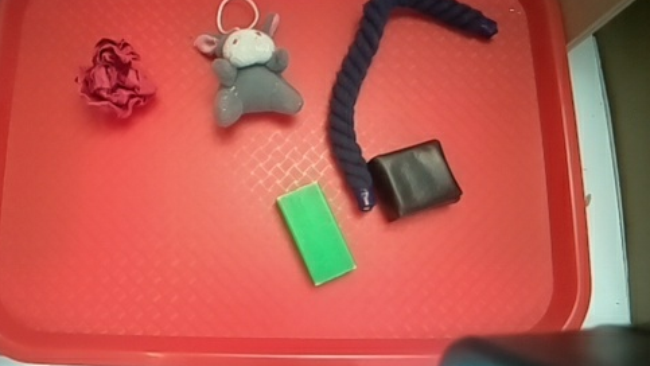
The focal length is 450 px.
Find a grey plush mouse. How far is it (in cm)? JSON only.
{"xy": [250, 77], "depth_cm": 27.8}
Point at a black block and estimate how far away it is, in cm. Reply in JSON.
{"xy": [415, 178], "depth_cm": 28.4}
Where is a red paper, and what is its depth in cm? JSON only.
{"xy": [115, 78], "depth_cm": 27.4}
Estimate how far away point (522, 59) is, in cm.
31.5
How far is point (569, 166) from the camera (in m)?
0.295
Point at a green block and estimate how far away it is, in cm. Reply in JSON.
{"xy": [316, 236], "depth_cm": 28.6}
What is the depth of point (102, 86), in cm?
27.0
